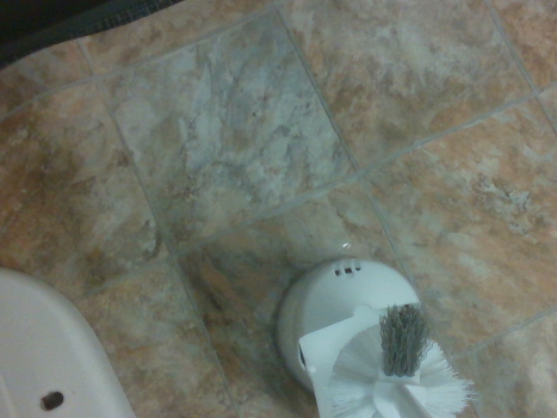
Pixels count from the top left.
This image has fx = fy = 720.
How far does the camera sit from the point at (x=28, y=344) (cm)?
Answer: It's about 66.4 cm away.
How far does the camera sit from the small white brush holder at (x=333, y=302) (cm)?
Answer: It's about 49.9 cm away.
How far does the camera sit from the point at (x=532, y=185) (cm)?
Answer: It's about 70.2 cm away.
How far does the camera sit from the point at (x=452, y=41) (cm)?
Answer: It's about 74.4 cm away.
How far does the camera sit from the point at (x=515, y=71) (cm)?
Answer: It's about 73.3 cm away.
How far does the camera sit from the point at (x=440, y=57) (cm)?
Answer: It's about 74.0 cm away.
